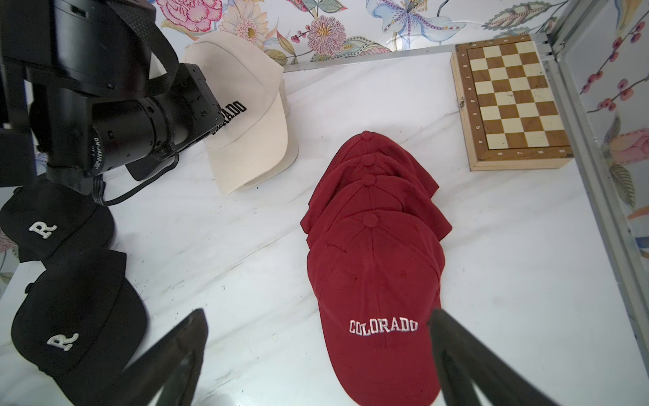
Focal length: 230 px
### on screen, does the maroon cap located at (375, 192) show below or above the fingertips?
Above

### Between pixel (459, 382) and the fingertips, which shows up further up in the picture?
The fingertips

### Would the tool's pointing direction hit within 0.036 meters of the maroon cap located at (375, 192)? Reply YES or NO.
NO

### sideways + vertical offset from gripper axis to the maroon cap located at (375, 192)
Right 0.067 meters, down 0.030 meters

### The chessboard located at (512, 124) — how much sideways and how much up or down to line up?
Right 0.305 meters, up 0.020 meters

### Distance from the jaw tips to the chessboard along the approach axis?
~0.305 meters

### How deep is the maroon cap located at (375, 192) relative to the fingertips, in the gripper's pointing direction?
~0.180 meters

